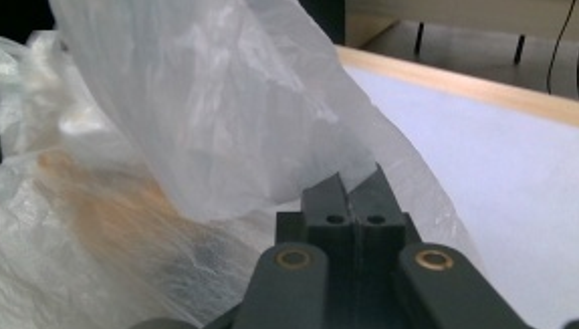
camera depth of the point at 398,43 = 207.6 cm.
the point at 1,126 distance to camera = 27.2 cm.
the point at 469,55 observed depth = 183.7 cm.
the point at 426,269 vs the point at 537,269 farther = The point at 537,269.
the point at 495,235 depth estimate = 28.5 cm.
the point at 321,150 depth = 11.4 cm.
